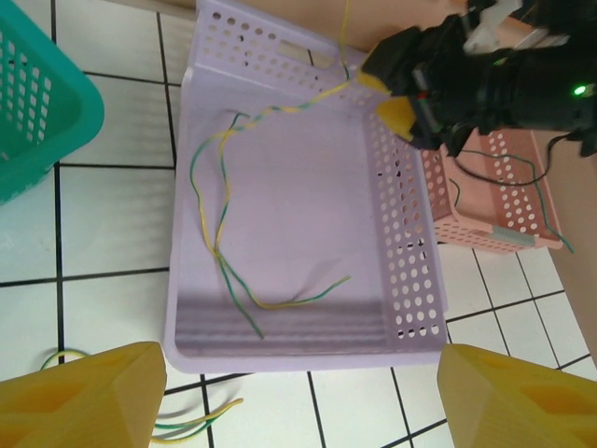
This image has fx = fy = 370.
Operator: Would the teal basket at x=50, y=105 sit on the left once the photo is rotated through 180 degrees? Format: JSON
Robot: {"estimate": "no"}
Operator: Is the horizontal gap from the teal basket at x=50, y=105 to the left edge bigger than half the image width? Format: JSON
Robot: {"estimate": "no"}
